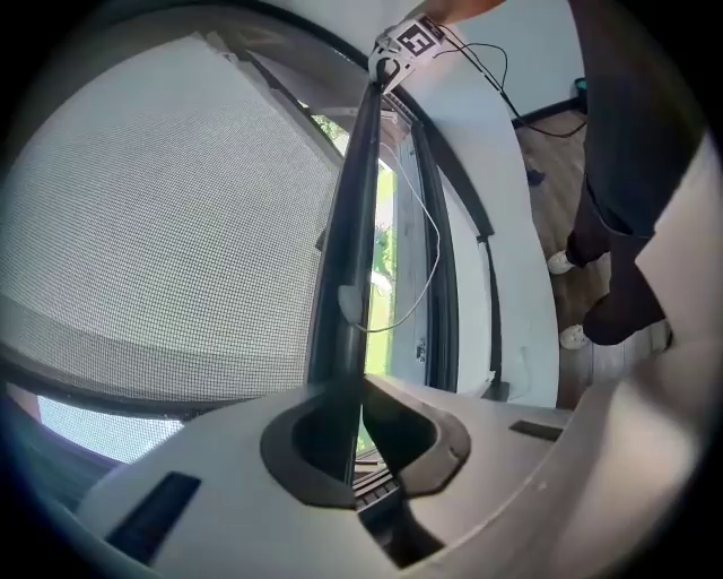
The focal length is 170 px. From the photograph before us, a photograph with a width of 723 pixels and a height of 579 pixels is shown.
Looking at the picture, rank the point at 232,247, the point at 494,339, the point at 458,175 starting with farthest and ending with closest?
the point at 494,339 → the point at 458,175 → the point at 232,247

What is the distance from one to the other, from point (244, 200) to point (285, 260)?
16.2 cm

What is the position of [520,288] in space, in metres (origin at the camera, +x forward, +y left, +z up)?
(0.735, -0.862, -0.002)

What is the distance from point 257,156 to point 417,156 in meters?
0.391

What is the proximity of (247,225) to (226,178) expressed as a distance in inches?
4.41

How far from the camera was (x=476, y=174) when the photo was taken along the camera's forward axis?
577 mm

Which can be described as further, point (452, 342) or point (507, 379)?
point (507, 379)

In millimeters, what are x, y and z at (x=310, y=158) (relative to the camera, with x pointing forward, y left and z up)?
(458, 169, 418)

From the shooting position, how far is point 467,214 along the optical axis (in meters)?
0.785

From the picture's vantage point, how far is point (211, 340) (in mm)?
231

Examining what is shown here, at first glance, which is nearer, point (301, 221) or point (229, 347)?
point (229, 347)

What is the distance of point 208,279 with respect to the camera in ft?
0.775

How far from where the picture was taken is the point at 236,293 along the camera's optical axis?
281 millimetres

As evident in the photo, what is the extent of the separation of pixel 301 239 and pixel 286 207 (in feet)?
0.295

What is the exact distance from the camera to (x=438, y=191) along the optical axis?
310 mm

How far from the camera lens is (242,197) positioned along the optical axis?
0.943 feet

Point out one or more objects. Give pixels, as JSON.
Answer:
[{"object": "insect screen", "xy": [170, 225]}]

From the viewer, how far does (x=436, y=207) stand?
0.288 metres
